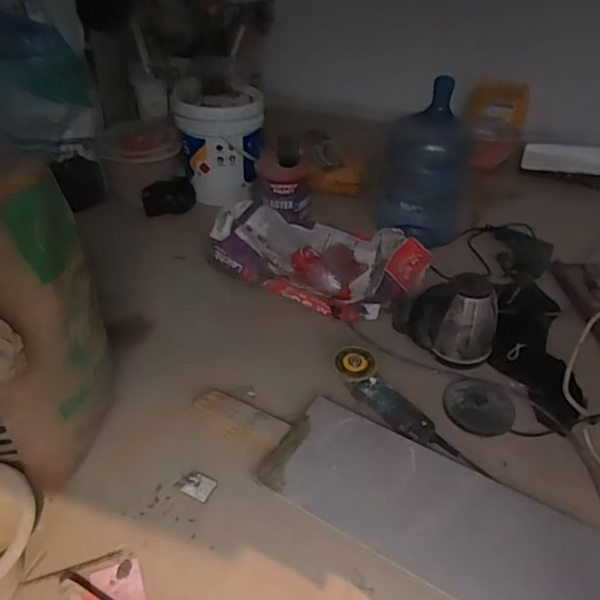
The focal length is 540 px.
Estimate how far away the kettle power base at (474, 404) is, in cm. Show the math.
Endpoints: (443, 408), (515, 408)
Actual size ≈ 15.9 cm
Apparent size = 515 - 443 = 72 px
Distance = focal length · actual size / apparent size = 540 · 15.9 / 72 = 119.2 cm
